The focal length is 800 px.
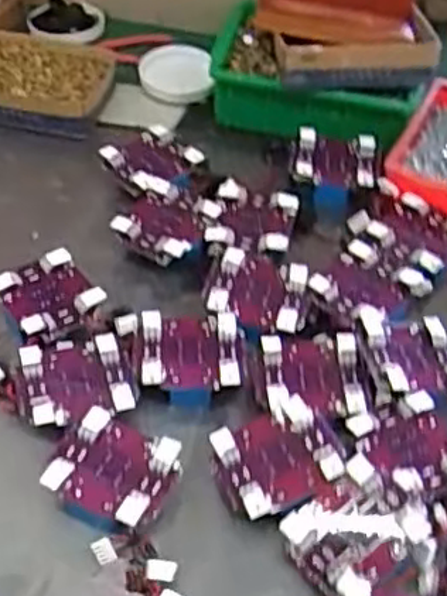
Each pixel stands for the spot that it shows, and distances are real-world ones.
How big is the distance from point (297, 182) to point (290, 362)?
249 millimetres

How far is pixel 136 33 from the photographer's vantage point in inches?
45.15

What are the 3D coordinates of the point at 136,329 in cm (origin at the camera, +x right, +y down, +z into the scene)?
(-8.2, 3.1, 76.1)

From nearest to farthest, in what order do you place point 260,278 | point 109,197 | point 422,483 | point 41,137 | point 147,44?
point 422,483 → point 260,278 → point 109,197 → point 41,137 → point 147,44

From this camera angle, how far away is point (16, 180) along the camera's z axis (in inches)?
36.79

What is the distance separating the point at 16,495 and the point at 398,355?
356 mm

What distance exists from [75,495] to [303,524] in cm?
18.0

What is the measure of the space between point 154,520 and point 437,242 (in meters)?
0.428

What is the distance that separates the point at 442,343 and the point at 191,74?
518 mm

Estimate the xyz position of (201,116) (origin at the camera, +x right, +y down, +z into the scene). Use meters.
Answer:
(-0.027, -0.222, 1.038)

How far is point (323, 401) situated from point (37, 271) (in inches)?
12.04

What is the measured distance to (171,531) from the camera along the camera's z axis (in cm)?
62.5

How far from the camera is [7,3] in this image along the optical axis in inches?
45.01

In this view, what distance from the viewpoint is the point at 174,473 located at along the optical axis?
63.5cm

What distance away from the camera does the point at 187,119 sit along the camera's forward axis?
1.031 m

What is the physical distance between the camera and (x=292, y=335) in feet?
2.459

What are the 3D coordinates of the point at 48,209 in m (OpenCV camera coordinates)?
(-0.190, -0.094, 0.896)

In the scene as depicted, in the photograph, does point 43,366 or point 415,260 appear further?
point 415,260

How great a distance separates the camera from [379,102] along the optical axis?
0.937 meters

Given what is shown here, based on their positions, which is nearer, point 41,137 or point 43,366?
point 43,366

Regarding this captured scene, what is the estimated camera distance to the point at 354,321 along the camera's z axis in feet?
2.493

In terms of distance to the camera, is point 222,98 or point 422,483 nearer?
point 422,483

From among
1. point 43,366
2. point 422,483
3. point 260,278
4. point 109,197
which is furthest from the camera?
point 109,197
